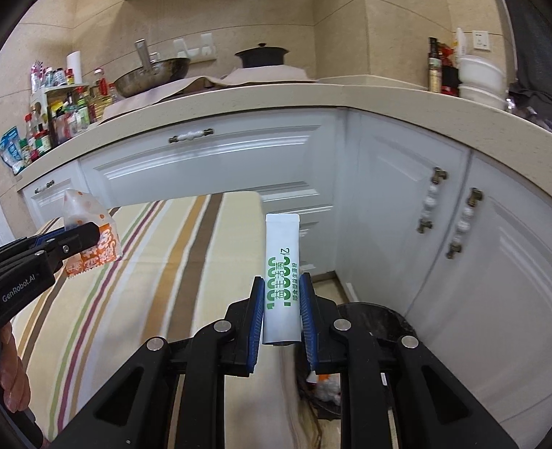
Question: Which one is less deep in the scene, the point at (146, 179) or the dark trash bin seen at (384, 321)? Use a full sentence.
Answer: Of the point at (146, 179) and the dark trash bin seen at (384, 321), the shallower in depth is the dark trash bin seen at (384, 321).

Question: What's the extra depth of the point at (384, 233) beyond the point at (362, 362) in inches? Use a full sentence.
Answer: Relative to the point at (362, 362), the point at (384, 233) is further back by 17.0 in.

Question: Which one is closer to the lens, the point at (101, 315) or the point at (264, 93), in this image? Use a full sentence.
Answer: Of the point at (264, 93) and the point at (101, 315), the one nearer the lens is the point at (101, 315).

